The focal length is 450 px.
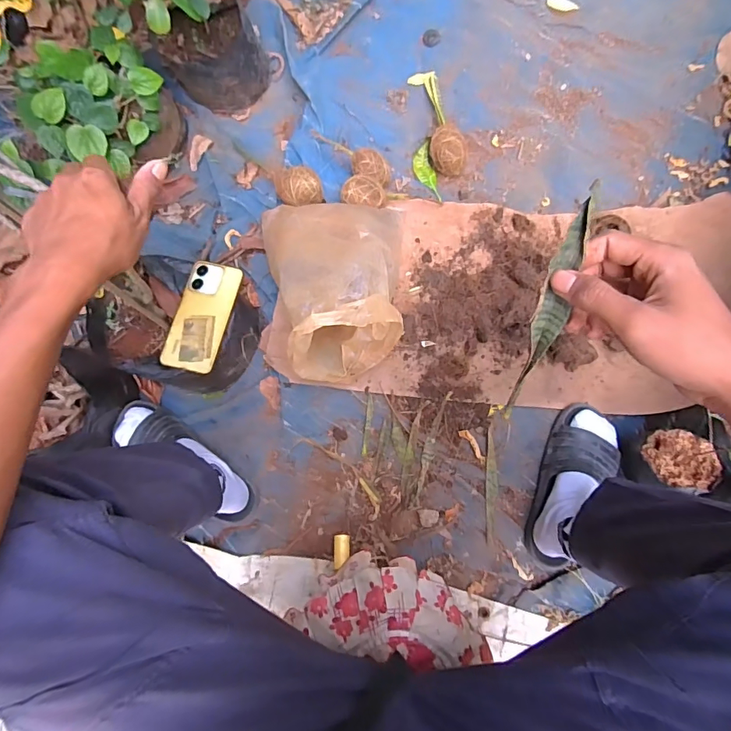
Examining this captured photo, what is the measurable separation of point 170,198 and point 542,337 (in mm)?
761

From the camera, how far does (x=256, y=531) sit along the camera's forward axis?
74.2 centimetres

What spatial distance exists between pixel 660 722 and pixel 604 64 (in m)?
1.068

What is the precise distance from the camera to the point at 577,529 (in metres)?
0.588

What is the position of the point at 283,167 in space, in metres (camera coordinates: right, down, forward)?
(-0.150, -0.362, 0.814)

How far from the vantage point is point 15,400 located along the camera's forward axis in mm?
261

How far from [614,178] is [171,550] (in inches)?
37.31

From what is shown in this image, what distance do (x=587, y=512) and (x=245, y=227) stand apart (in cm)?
72.3

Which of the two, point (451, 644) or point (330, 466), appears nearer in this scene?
point (451, 644)

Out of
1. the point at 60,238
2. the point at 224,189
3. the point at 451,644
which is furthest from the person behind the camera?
the point at 224,189

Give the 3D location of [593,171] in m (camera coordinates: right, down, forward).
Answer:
(0.430, -0.367, 0.843)

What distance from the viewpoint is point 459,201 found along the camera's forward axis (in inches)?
33.93

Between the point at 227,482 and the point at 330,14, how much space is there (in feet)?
2.886

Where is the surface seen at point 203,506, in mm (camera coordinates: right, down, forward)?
(-205, 178, 563)

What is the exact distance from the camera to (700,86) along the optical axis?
0.861 metres

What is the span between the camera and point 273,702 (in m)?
0.365

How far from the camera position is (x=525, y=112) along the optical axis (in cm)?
88.5

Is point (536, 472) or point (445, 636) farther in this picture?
point (536, 472)

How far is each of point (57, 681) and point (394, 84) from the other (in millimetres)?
992

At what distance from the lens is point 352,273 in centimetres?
60.2

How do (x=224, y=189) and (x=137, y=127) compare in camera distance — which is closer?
(x=137, y=127)

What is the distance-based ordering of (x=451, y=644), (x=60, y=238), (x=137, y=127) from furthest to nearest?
(x=137, y=127) → (x=451, y=644) → (x=60, y=238)

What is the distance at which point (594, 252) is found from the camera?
11.96 inches
